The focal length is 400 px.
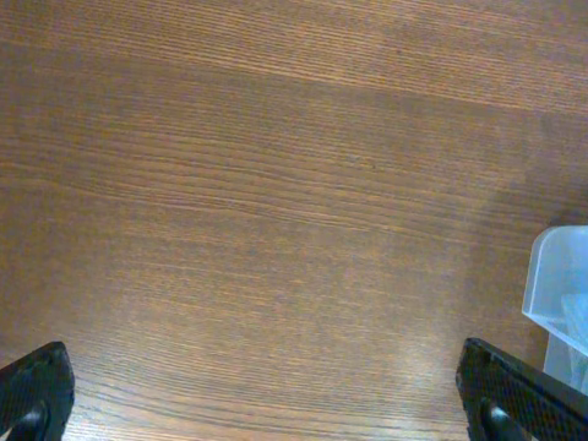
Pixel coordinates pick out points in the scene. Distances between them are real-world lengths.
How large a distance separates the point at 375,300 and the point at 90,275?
0.712ft

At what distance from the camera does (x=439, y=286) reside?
1.005 ft

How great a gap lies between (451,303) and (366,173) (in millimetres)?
117

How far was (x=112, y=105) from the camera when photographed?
288 mm

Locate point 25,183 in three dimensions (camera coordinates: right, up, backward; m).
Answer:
(-0.203, 0.028, -0.286)

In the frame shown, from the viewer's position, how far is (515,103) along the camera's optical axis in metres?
0.304

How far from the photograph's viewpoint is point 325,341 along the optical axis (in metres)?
0.303

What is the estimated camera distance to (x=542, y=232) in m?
0.309

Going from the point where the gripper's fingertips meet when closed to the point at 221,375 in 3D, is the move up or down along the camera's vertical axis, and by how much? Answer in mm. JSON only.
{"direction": "down", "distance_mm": 84}

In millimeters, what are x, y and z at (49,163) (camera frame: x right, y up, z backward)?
(-184, 43, -287)

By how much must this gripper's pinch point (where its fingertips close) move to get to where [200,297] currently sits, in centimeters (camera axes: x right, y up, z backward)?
(-6.4, -2.4, -20.2)

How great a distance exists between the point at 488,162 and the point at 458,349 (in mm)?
143

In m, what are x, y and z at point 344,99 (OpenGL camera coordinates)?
(0.037, 0.089, -0.297)

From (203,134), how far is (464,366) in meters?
0.245

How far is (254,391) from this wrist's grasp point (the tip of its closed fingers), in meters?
0.230

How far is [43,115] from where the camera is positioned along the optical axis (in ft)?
0.935

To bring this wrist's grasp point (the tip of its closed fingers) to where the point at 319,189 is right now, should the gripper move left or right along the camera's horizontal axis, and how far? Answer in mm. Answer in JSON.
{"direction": "right", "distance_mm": 25}

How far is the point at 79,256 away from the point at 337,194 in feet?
0.658

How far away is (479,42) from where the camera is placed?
0.301 m

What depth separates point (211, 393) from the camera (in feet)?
0.984

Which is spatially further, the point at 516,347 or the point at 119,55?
the point at 516,347

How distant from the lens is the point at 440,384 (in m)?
0.309
